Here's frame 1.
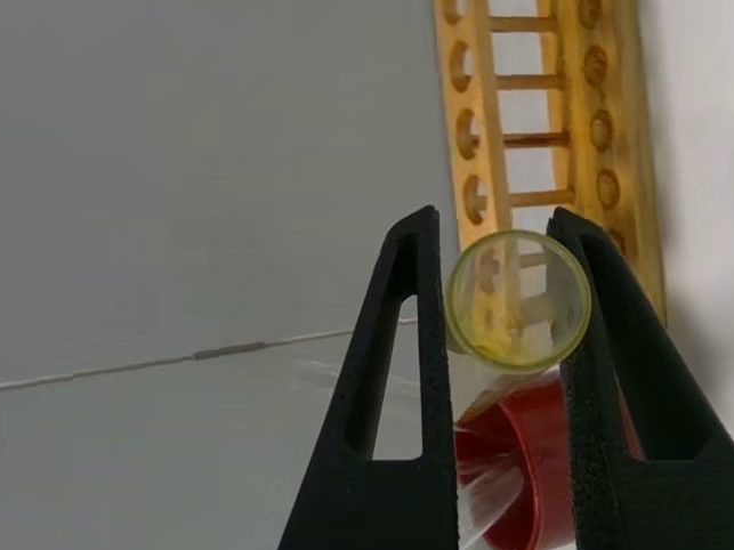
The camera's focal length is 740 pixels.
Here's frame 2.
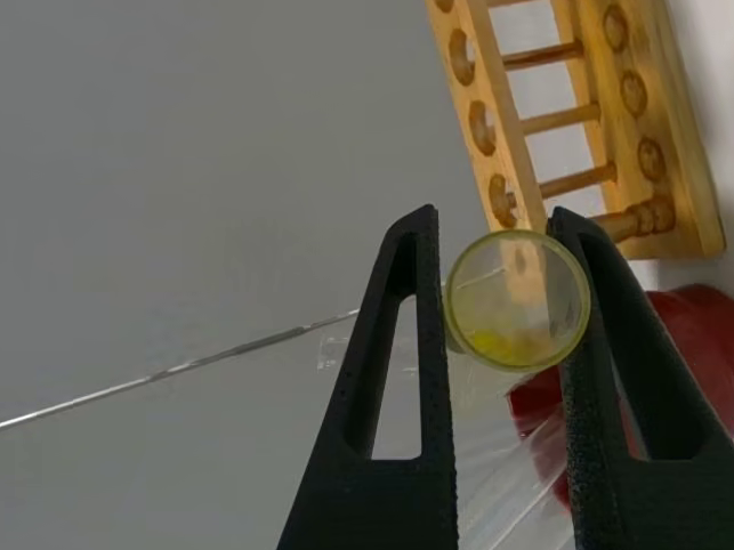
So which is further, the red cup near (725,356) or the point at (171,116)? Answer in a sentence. When the red cup near (725,356) and the point at (171,116) are compared by camera distance, the farther is the point at (171,116).
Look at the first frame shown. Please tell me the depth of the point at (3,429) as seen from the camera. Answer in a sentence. The camera depth at the point at (3,429) is 45.6 cm.
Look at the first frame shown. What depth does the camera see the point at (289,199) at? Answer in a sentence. The point at (289,199) is at a depth of 50.9 cm.
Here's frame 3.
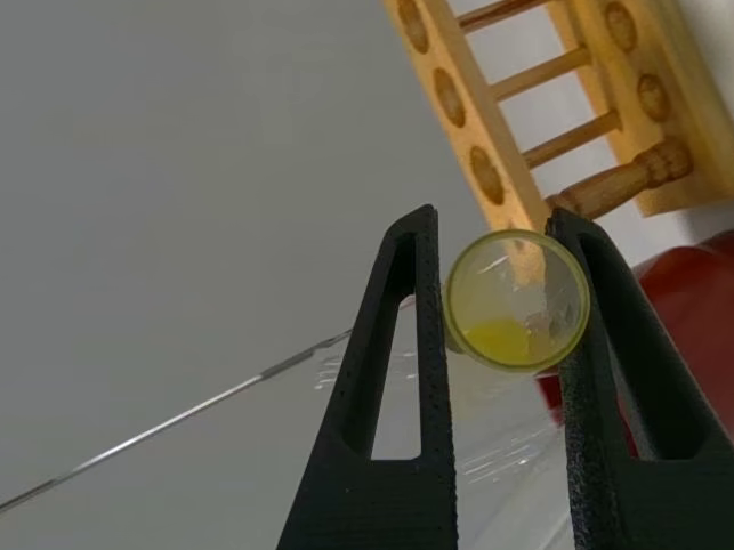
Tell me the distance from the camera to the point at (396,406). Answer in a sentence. From where the picture was taken, the point at (396,406) is about 46.2 cm away.
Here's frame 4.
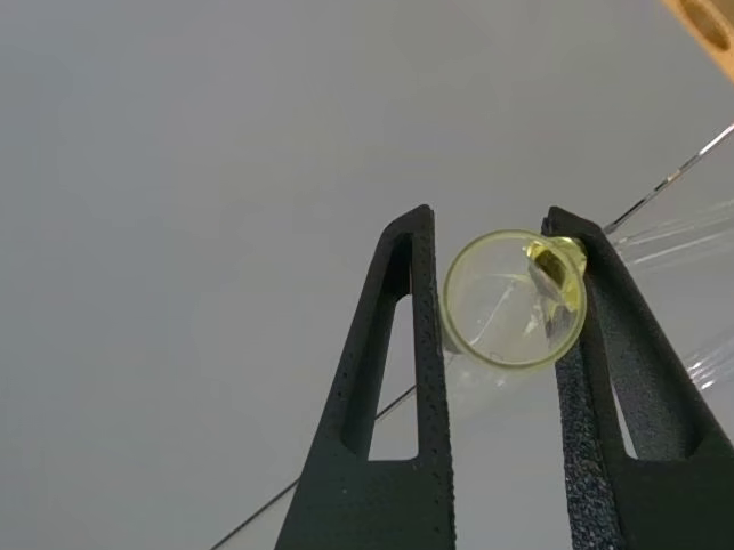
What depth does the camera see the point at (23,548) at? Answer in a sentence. The distance between the lens and the point at (23,548) is 57.0 cm.
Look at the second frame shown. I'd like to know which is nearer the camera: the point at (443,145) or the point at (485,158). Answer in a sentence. Of the point at (443,145) and the point at (485,158), the one in front from the camera's view is the point at (485,158).
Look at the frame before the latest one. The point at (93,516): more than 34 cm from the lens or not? yep
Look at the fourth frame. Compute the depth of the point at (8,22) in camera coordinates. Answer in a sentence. The point at (8,22) has a depth from the camera of 51.1 cm.
